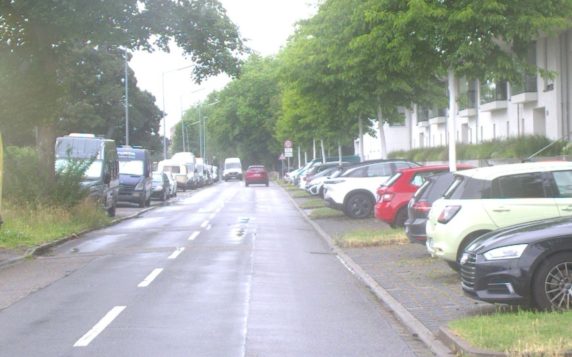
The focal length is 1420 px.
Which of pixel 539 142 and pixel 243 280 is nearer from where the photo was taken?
pixel 243 280

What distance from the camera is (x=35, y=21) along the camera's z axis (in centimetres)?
3781

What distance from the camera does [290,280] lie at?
65.1 ft

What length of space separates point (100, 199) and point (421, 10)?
15257mm

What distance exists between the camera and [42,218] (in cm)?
3707

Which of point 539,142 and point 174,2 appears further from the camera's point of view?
point 539,142

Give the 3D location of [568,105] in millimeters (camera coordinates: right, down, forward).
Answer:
(11726, -2992, 58796)

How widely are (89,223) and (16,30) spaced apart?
5.78 m

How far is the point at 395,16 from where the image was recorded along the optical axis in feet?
92.1

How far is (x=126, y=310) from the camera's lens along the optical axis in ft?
51.0

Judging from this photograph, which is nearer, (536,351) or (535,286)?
(536,351)

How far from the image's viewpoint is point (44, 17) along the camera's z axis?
38.0 metres

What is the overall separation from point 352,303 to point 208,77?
25132mm

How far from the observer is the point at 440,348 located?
40.6ft

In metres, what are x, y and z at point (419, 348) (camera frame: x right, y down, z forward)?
(1.21, 1.53, 12.86)

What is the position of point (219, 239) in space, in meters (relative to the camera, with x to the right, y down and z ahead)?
(-1.45, 1.34, 31.16)

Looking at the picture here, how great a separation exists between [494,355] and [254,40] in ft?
90.7

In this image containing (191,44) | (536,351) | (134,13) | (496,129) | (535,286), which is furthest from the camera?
(496,129)

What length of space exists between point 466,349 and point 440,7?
57.1 feet

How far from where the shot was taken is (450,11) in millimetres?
28288

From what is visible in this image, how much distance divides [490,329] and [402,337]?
1.21 metres

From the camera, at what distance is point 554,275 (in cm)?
1365

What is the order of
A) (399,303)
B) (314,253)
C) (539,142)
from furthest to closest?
1. (539,142)
2. (314,253)
3. (399,303)
